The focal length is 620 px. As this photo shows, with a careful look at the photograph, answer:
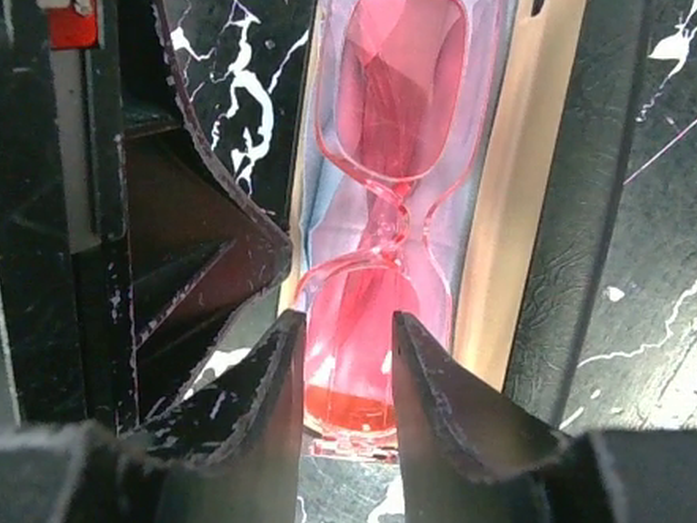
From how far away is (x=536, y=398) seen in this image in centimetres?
15.3

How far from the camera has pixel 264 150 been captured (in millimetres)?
199

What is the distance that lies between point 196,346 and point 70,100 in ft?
0.253

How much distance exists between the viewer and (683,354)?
19.2 cm

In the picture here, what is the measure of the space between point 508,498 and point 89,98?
0.068m

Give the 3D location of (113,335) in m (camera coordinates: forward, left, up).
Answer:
(0.100, 0.038, -0.012)

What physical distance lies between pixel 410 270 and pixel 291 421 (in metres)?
0.072

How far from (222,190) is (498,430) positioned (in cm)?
8.2

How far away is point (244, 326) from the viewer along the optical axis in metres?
0.214

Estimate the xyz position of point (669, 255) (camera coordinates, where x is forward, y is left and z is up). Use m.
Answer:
(0.186, -0.098, 0.002)

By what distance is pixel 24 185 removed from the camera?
72 mm

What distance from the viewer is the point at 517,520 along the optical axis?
49 millimetres

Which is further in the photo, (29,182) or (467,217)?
(467,217)

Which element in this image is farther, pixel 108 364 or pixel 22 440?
pixel 108 364

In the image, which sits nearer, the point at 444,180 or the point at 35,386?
the point at 35,386

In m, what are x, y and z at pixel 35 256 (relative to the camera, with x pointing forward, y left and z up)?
(0.077, 0.039, 0.001)

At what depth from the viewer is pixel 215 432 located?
80 mm

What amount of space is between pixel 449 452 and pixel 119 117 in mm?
60

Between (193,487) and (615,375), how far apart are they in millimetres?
180

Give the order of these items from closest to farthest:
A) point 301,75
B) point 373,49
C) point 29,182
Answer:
point 29,182 → point 373,49 → point 301,75

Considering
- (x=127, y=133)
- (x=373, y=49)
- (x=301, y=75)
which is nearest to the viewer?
(x=127, y=133)

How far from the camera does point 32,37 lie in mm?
67

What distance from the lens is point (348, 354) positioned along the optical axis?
7.16 inches
